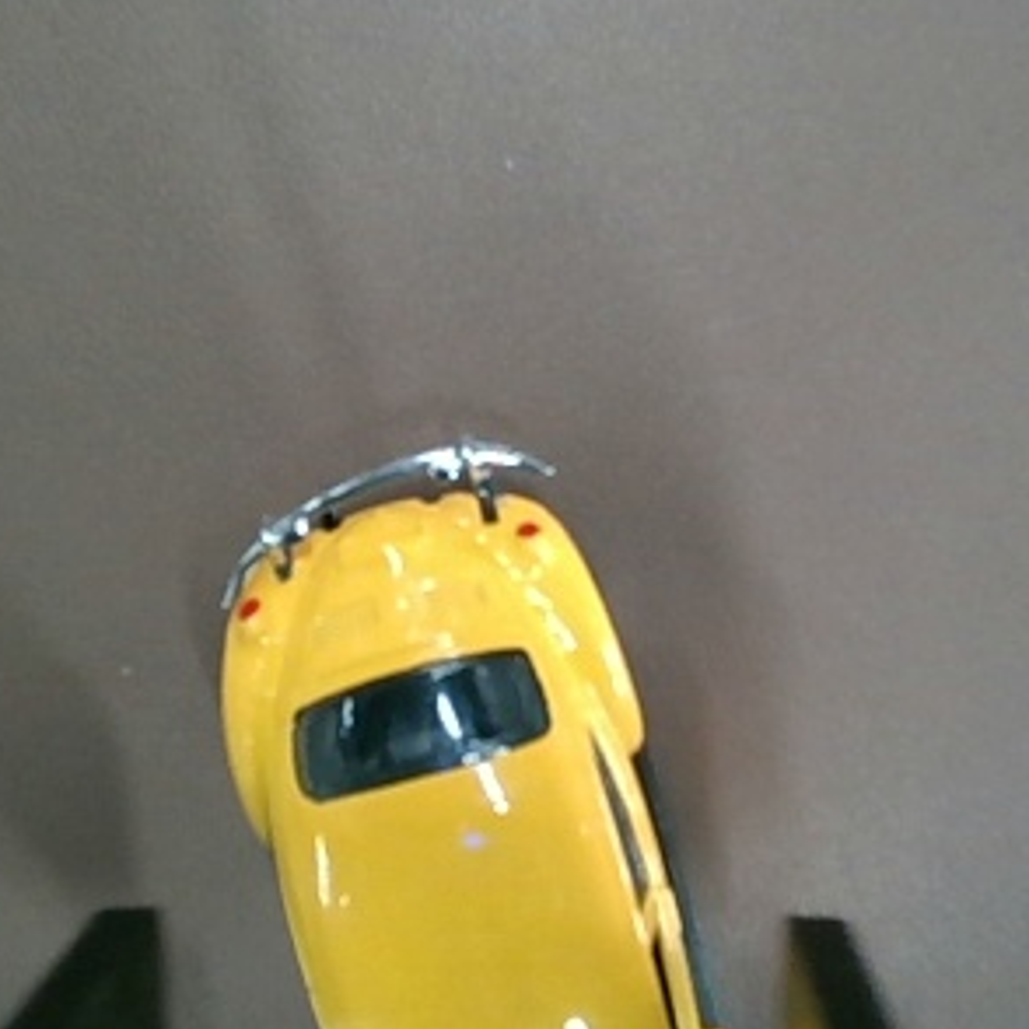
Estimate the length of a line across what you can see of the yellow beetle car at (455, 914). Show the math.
Actual size ≈ 4.0 cm
Endpoints: (299, 959), (662, 855)
Size in pixels = √((662 - 299)² + (959 - 855)²) = 378 px
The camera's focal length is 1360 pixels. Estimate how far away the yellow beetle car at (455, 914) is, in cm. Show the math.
Depth = focal length × actual size / size in pixels = 1360 × 4.0 / 378 = 14.4 cm
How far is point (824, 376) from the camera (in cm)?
16.8
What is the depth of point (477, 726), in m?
0.14
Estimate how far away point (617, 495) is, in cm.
16.8
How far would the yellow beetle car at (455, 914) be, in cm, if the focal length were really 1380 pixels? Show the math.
Depth = focal length × actual size / size in pixels = 1380 × 4.0 / 378 = 14.6 cm
